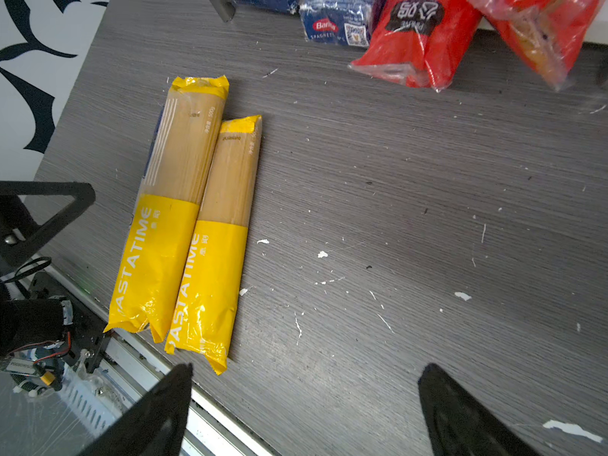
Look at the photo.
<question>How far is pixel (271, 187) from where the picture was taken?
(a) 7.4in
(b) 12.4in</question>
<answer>(b) 12.4in</answer>
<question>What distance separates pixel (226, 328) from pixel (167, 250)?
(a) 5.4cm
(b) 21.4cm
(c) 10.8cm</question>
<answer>(c) 10.8cm</answer>
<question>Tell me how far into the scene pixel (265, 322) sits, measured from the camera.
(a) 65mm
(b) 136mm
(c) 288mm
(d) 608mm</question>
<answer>(c) 288mm</answer>
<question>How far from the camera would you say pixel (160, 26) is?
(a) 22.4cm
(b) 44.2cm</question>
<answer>(b) 44.2cm</answer>
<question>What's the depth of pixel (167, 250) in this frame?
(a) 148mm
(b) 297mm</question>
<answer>(b) 297mm</answer>
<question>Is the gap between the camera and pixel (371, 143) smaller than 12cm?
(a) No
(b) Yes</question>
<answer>(a) No</answer>
